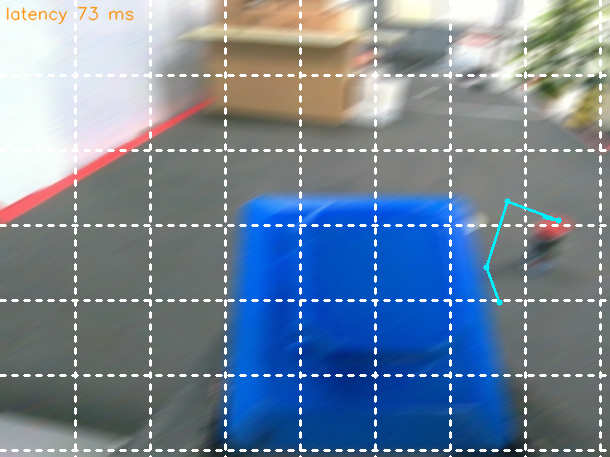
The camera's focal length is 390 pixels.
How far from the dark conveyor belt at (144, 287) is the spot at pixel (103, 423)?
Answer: 7.7 inches
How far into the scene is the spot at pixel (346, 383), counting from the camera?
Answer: 2.5 inches
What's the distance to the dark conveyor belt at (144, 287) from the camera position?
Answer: 20.6 inches
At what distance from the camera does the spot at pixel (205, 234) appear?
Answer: 25.4 inches
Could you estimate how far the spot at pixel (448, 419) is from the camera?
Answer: 2.4 inches
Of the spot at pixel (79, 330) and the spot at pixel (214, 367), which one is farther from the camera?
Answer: the spot at pixel (79, 330)
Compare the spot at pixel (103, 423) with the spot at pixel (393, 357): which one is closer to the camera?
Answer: the spot at pixel (393, 357)
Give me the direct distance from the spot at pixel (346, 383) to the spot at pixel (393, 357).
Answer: 0.4 inches
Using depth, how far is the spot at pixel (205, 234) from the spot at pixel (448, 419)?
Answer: 24.4 inches
